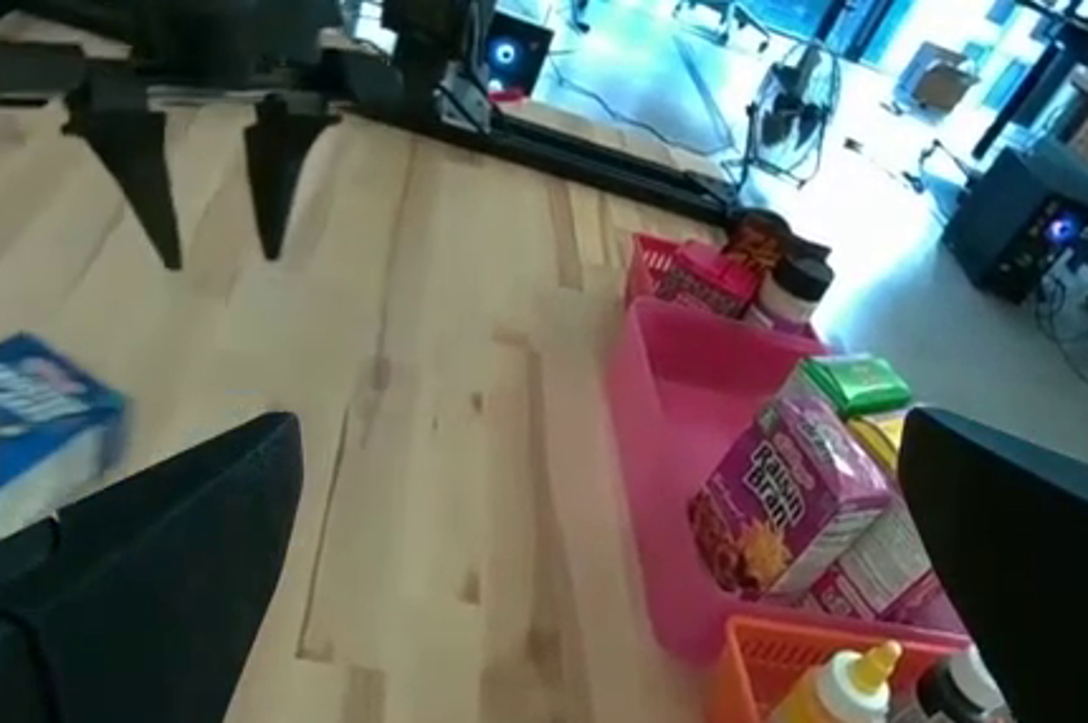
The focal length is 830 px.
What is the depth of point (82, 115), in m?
0.35
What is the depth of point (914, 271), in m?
3.29
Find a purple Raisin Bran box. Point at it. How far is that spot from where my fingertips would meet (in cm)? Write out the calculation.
Where the fingertips would meet: pixel (623, 453), depth ≈ 10.9 cm
Purple Raisin Bran box: pixel (793, 494), depth ≈ 43.4 cm
Forward = object depth - fingertip depth = 43.4 - 10.9 = 32.5 cm
Right of the fingertips ≈ 12.1 cm
Down from the fingertips ≈ 7.7 cm
Distance = √(forward² + right² + down²) = √(32.5² + 12.1² + 7.7²) = 35.5 cm
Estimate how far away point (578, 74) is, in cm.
341.4
